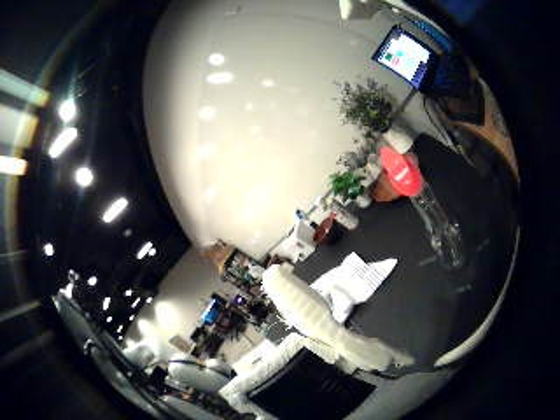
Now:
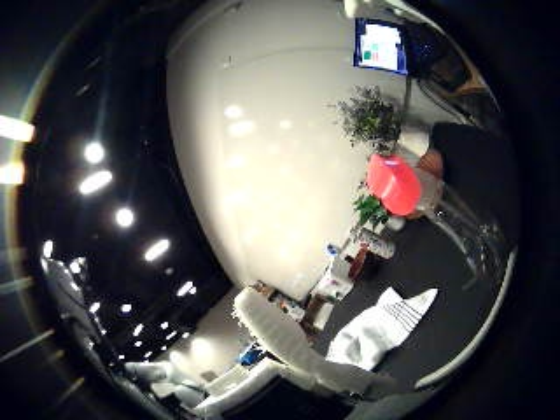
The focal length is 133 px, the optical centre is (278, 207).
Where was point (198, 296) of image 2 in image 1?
[157, 257]
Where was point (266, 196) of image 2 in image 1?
[240, 154]
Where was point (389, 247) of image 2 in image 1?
[353, 220]
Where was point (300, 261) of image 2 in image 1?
[263, 222]
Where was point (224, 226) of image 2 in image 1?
[186, 182]
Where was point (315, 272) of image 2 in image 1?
[275, 233]
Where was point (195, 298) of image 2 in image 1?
[153, 259]
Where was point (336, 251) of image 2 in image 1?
[303, 216]
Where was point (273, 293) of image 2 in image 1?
[234, 252]
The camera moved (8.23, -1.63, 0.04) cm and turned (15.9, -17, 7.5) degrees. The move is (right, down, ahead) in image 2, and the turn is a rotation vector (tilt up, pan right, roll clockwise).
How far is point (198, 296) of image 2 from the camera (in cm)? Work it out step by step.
Same point in image 1: (157, 257)
Lens distortion: too large to triangulate
Depth by eye ~ 434.2 cm
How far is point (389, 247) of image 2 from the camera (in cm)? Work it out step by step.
Same point in image 1: (353, 220)
Lens distortion: too large to triangulate
Depth by eye ~ 42.6 cm
